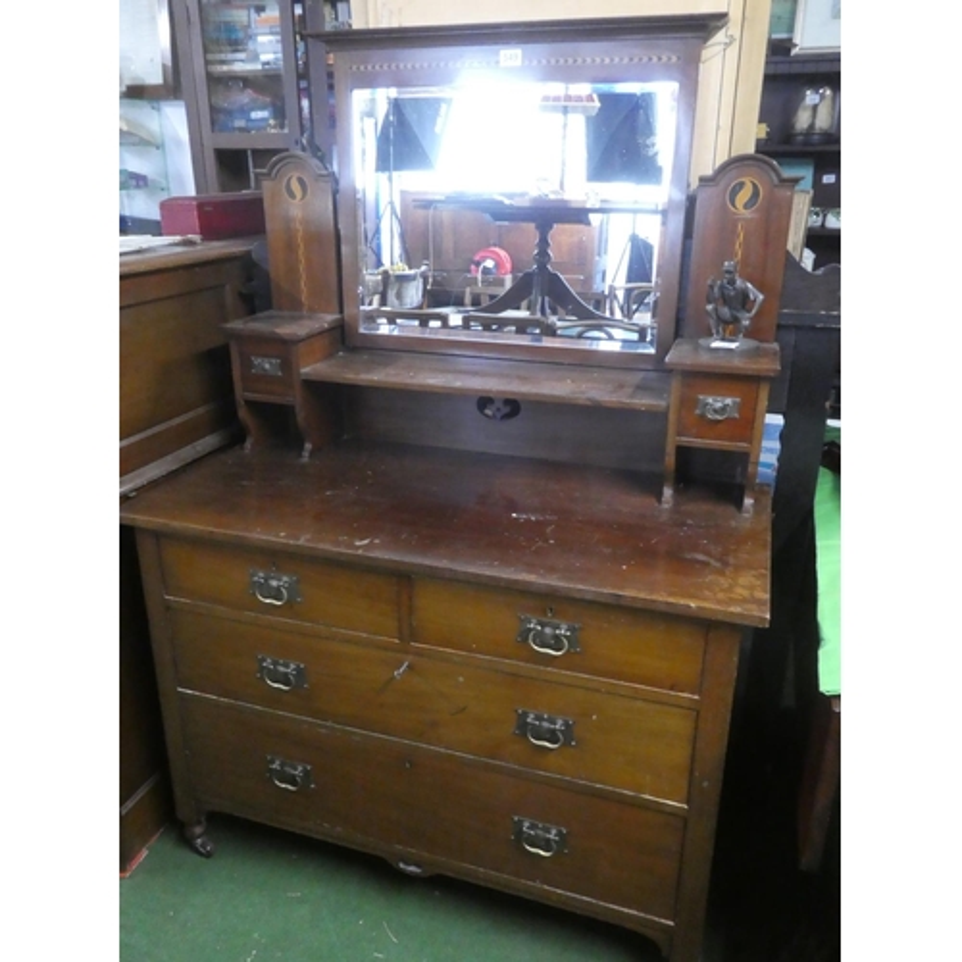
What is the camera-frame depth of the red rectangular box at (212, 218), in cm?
177.8
